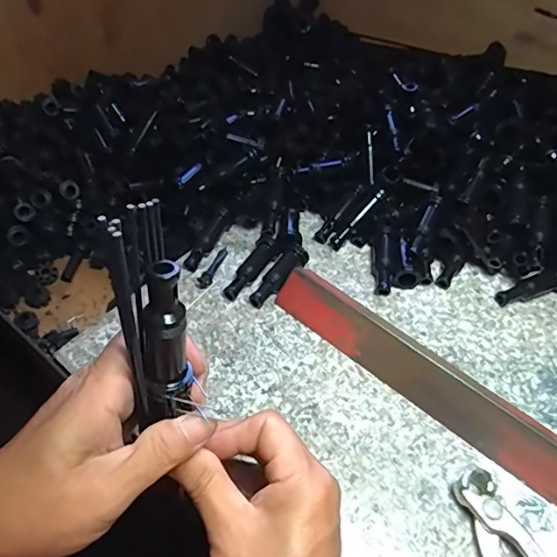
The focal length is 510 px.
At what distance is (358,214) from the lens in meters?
0.476

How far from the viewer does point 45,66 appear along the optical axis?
541mm

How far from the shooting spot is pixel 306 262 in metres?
0.456

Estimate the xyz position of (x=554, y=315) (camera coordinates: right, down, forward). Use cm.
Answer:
(24.7, 3.3, 45.1)

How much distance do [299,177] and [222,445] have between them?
0.972 feet

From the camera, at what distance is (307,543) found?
217 millimetres

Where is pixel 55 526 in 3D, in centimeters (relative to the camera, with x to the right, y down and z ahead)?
(-8.8, 9.8, 20.0)

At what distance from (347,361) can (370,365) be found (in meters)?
0.019

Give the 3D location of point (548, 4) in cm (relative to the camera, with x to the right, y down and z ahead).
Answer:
(30.7, -31.1, 57.4)

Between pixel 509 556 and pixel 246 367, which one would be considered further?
pixel 246 367

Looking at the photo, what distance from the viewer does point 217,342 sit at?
1.346ft

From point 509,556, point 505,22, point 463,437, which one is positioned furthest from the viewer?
point 505,22

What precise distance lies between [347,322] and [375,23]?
0.485m

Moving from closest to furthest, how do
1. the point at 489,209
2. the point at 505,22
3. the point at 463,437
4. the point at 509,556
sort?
the point at 509,556, the point at 463,437, the point at 489,209, the point at 505,22

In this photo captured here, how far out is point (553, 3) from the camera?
0.573 meters

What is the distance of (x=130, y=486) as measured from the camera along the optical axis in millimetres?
214

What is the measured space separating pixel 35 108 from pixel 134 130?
4.64 inches

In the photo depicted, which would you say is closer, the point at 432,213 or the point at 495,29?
the point at 432,213

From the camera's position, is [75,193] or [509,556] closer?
[509,556]

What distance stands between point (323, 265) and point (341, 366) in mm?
106

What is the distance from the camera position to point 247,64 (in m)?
0.691

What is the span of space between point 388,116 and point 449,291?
0.191 metres

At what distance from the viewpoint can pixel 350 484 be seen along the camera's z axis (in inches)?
13.60
